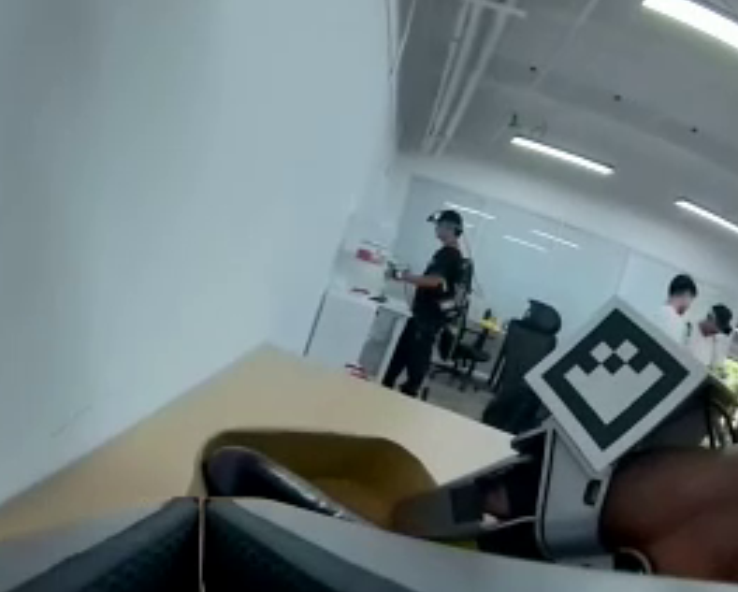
So how far away from us is the spot at column 234, row 144 in this picture?

The depth of the spot at column 234, row 144 is 58 cm.

How far does the camera sit from the spot at column 164, row 124?

The z-distance from the camera to the spot at column 164, row 124 is 39 cm.

The spot at column 461, row 29 or the spot at column 23, row 194: which one is farther away from the camera?

Between the spot at column 23, row 194 and the spot at column 461, row 29, the one that lies farther from the camera is the spot at column 461, row 29.

Which is nearer in depth, the spot at column 551, row 161 or the spot at column 534, row 18?

The nearer to the camera, of the spot at column 551, row 161 and the spot at column 534, row 18, is the spot at column 534, row 18.

